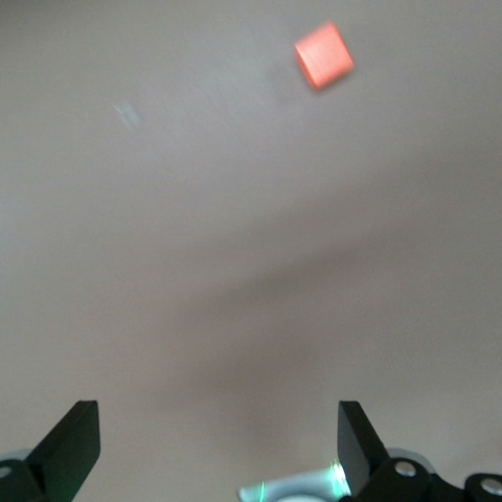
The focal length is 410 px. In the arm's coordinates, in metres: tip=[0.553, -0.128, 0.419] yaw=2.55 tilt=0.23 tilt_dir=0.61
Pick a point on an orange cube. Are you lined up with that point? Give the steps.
Orange cube: at (324, 60)
Going straight down, the gripper lands at: (262, 210)
Error right in the image ≈ 0.076 m
Error up in the image ≈ 0.185 m
Image right, in the arm's axes = (cos(yaw), sin(yaw)) = (cos(2.55), sin(2.55)) = (-0.830, 0.558)
Image up, in the arm's axes = (-sin(yaw), cos(yaw)) = (-0.558, -0.830)
Move = error right · image right + error up · image up = 0.076 · (-0.830, 0.558) + 0.185 · (-0.558, -0.830) = (-0.166, -0.111) m
Target = tip + move = (0.553, -0.128) + (-0.166, -0.111) = (0.387, -0.239) m
Distance to move = √((-0.166)² + (-0.111)²) = 0.200 m
Lined up (within 0.02 m)? 0.200 ≥ 0.02, so no
